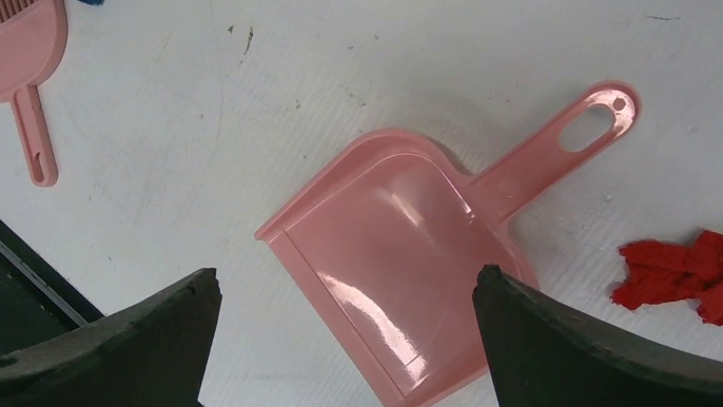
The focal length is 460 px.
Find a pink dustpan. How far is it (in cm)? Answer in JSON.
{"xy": [385, 236], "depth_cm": 27.0}
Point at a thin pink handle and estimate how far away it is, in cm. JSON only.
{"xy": [25, 99], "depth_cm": 35.9}
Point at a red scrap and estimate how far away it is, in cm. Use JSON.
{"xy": [717, 272], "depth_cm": 20.2}
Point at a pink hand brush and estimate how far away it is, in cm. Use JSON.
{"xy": [10, 30], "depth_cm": 35.8}
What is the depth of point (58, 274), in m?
0.36
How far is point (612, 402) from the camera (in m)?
0.07
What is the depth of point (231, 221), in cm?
30.6
